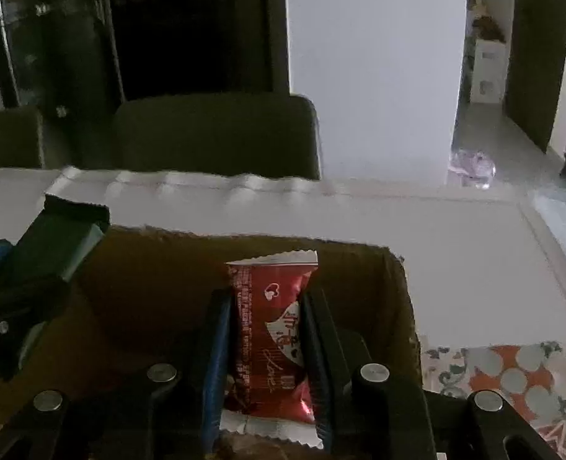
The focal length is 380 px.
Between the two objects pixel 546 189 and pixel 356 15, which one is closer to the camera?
pixel 356 15

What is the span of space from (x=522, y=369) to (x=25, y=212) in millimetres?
702

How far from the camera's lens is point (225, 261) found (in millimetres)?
227

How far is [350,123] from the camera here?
1.28 m

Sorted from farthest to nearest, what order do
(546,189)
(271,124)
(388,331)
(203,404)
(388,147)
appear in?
1. (546,189)
2. (388,147)
3. (271,124)
4. (388,331)
5. (203,404)

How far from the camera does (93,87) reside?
1.44 meters

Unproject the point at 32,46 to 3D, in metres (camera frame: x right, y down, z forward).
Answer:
(-1.161, -0.826, 1.339)

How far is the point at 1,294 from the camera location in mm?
110

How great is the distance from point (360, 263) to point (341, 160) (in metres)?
1.21

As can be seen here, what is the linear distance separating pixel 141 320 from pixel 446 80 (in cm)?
122.6

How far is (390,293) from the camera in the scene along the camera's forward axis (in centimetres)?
20.6

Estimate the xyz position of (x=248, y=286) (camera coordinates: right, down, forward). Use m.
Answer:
(-0.010, 0.017, 0.114)

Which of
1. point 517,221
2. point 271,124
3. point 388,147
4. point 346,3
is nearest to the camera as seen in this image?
point 517,221

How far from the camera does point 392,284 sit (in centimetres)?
20.0

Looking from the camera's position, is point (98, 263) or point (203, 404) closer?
point (203, 404)

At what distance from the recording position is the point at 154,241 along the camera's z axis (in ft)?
0.74

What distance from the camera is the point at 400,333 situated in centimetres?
17.9

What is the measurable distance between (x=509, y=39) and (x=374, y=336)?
11.126 feet

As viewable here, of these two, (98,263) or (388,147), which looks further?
(388,147)

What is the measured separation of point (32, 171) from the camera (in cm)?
64.2

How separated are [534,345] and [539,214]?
24.8 cm

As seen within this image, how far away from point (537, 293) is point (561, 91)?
7.781ft

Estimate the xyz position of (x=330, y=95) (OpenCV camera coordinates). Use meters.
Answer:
(0.164, -0.450, 1.229)
